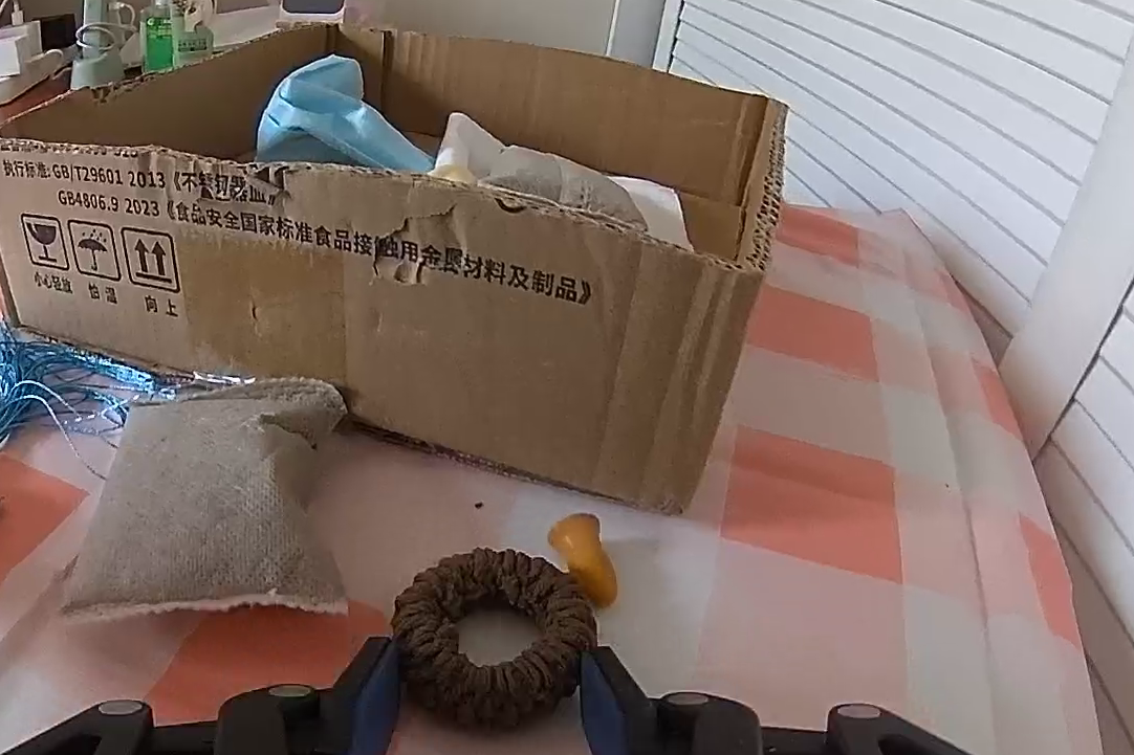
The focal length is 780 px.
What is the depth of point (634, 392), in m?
0.184
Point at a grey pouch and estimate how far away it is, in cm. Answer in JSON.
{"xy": [200, 520], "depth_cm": 16.4}
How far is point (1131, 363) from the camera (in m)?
0.248
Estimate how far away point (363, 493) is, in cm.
21.2
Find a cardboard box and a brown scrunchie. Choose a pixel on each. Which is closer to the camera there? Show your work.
Cardboard box: at (526, 336), depth ≈ 18.5 cm
Brown scrunchie: at (526, 686), depth ≈ 14.9 cm
Comparison: 14.9 < 18.5
Closer to the camera: brown scrunchie
